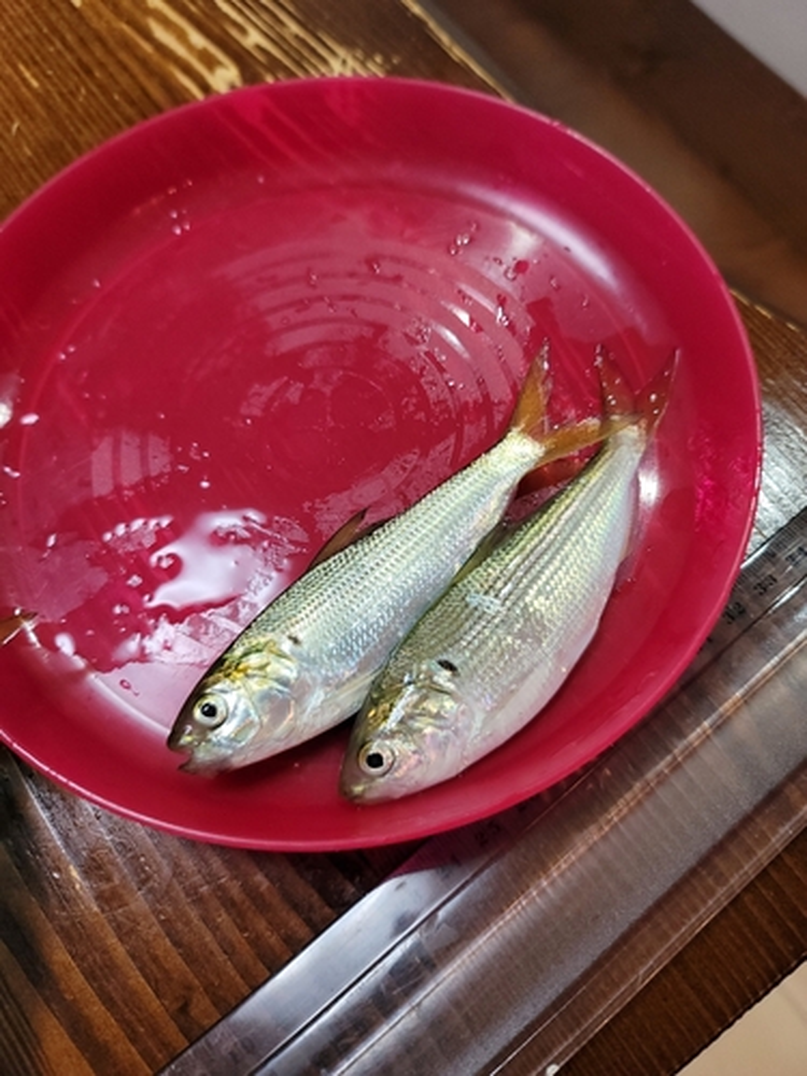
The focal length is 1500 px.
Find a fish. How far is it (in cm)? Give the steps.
Pixel: (504, 623)
Endpoints: (371, 799), (672, 360)
Span in pixels = sqrt((672 - 371)^2 + (799 - 360)^2) = 532 px
Physical span ≈ 13.8 cm
Distance = focal length * physical span / span in pixels = 1500 * 13.8 / 532 = 38.9 cm
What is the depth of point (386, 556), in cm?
39.9
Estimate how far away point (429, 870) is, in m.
0.421
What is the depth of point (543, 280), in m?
0.446
